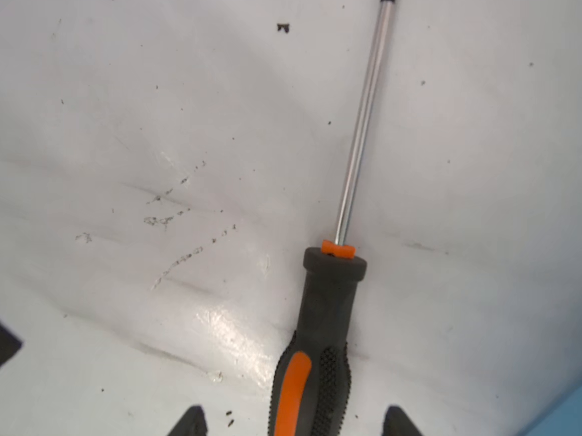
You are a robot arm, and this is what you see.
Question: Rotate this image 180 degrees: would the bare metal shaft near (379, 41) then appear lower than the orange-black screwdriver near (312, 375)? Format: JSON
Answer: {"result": "yes"}

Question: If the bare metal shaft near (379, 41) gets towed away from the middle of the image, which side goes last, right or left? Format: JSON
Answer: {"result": "left"}

